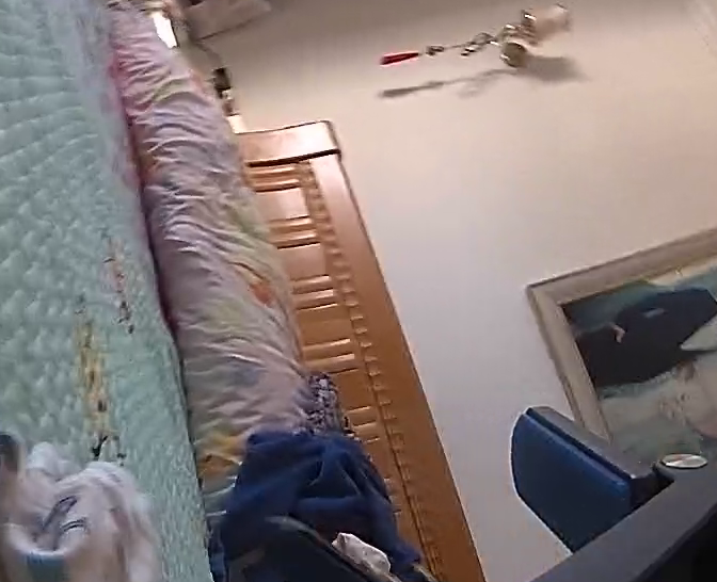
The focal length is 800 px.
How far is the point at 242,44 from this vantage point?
250.1cm

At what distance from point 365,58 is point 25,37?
82.58 inches

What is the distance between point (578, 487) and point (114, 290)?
0.659 m

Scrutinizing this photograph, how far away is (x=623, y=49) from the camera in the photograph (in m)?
2.581

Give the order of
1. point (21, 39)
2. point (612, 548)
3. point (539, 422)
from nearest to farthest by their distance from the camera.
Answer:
1. point (612, 548)
2. point (539, 422)
3. point (21, 39)

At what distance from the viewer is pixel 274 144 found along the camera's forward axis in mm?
2168

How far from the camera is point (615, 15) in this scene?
2.655 meters

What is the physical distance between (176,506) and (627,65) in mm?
2310

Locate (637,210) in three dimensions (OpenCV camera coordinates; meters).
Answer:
(0.847, -0.228, 2.299)

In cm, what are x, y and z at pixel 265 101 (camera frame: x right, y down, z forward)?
(-28.3, -58.1, 239.3)

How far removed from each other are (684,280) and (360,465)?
1.368 meters

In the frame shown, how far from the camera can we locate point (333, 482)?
1.195 metres

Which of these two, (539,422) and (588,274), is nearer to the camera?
(539,422)

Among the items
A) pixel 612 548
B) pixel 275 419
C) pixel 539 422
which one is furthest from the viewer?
pixel 275 419

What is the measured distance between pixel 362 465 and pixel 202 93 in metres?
0.867

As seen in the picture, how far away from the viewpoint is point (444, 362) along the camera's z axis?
2.056m

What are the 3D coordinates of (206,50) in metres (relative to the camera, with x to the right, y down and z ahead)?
(-0.484, -0.777, 2.463)

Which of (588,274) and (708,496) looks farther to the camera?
(588,274)

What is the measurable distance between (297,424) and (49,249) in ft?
2.832

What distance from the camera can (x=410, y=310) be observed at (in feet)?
6.933

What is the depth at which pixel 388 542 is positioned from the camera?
4.100 feet

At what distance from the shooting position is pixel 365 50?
8.227 ft

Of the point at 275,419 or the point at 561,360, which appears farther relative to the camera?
the point at 561,360
